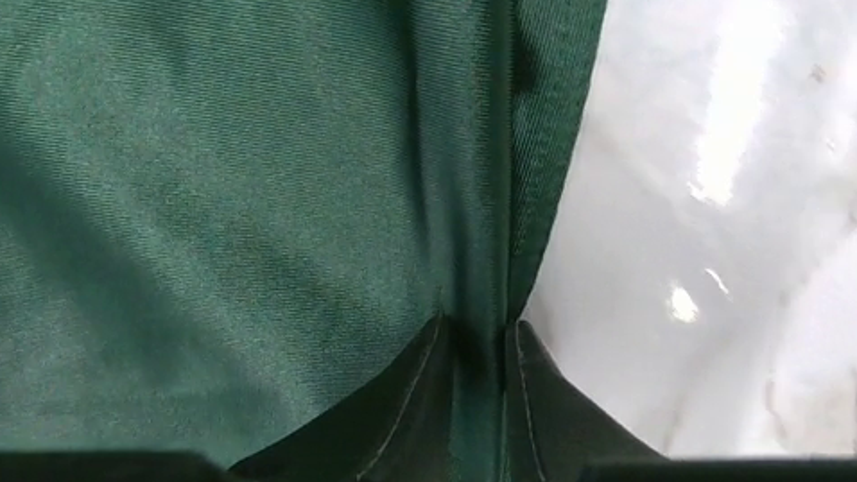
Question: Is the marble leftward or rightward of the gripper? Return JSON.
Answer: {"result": "right"}

